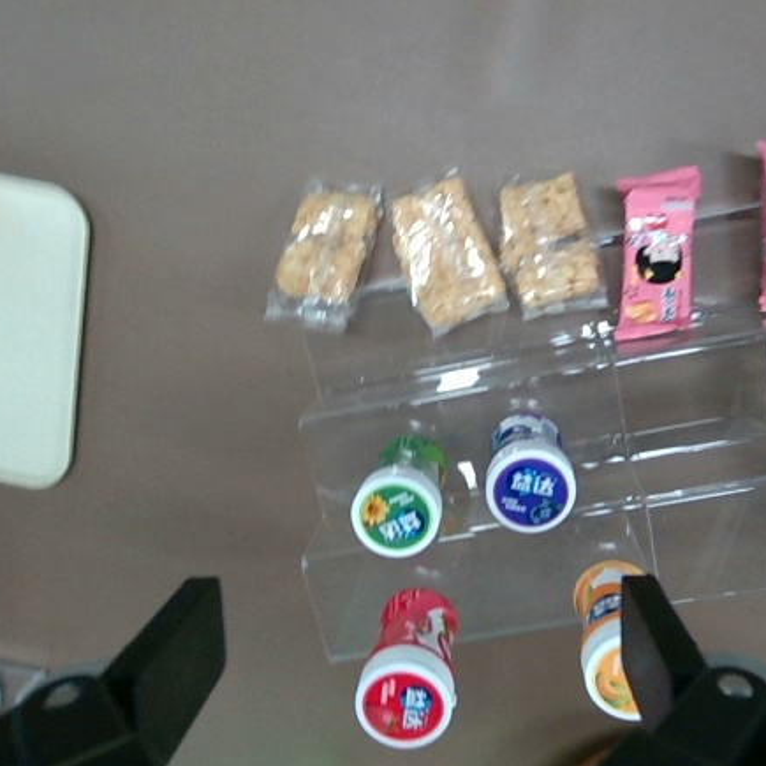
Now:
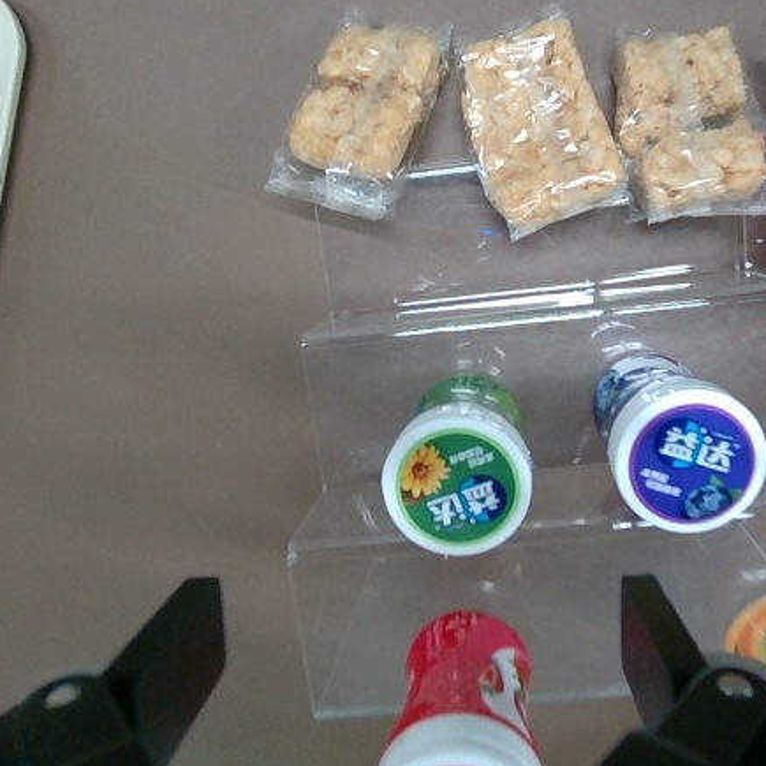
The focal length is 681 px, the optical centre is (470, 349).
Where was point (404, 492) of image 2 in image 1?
[364, 522]
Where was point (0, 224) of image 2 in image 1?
[82, 346]
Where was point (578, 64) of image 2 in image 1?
[469, 210]
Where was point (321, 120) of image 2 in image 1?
[297, 266]
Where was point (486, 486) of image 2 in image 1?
[412, 515]
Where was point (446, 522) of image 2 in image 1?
[391, 538]
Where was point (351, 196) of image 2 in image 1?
[322, 318]
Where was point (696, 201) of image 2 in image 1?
[553, 302]
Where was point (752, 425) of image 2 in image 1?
[564, 466]
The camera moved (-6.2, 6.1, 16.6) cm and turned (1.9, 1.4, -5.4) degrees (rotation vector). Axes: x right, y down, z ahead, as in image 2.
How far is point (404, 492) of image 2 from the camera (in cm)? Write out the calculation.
Same point in image 1: (364, 522)
Lens distortion: small
With the camera's turn undone = (364, 522) rotated by (-1.9, -1.4, 5.4) degrees = (329, 535)
Shift in x = 329 - 404 = -75 px
Pixels from centre = 329 - 470 = -141 px
Depth = (focal length × move right - pixels from centre × move ahead) / shift = (681 × (-6.2) - (-141) × 16.6) / (-75) = (-4222.2 - (-2340.6)) / (-75) = -1881.6 / (-75) = 25.1 cm
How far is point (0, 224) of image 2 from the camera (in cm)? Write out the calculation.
Same point in image 1: (82, 346)
Lens distortion: small
With the camera's turn undone = (82, 346) rotated by (-1.9, -1.4, 5.4) degrees = (61, 331)
Shift in y = 331 - 224 = 107 px
Pixels from centre = 331 - 349 = -18 px
Depth = (focal length × move down - pixels from centre × move ahead) / shift = (681 × 6.1 - (-18) × 16.6) / 107 = (4154.1 - (-298.8)) / 107 = 4452.9 / 107 = 41.6 cm
